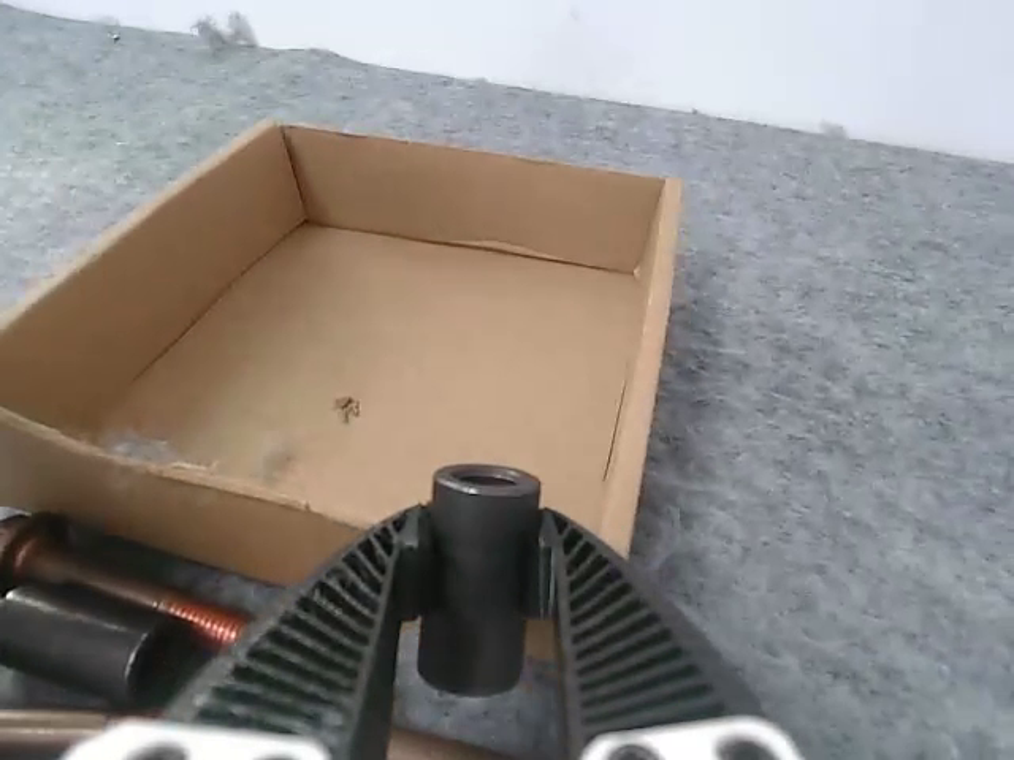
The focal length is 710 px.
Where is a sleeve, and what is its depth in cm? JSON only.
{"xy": [479, 608], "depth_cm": 11.2}
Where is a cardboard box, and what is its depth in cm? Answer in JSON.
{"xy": [477, 205], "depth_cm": 26.2}
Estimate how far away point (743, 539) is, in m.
0.18
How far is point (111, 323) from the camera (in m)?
0.20
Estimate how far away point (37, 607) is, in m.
0.15
